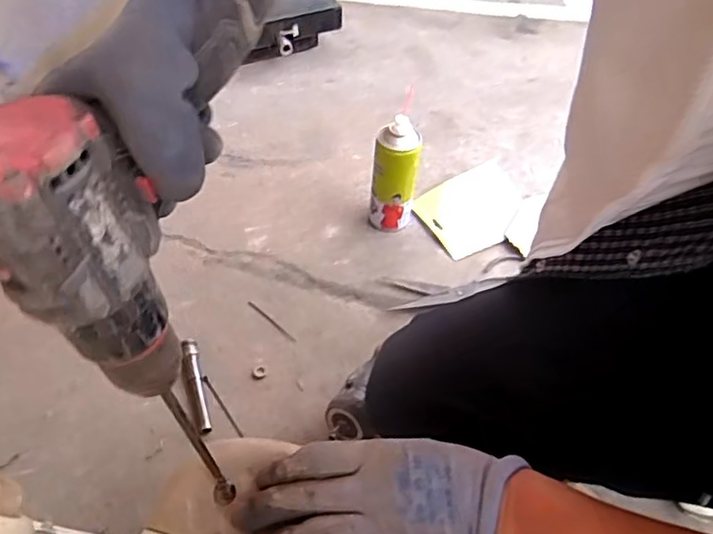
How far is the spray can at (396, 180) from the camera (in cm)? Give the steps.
Opposite edges: (404, 114), (384, 231)
True span ≈ 17.7 cm
Span in the image = √((404 − 384)² + (231 − 114)²) = 119 px
Focal length ≈ 600 px
Distance from the camera = focal length × true span / span in the image = 600 × 17.7 / 119 = 89.2 cm
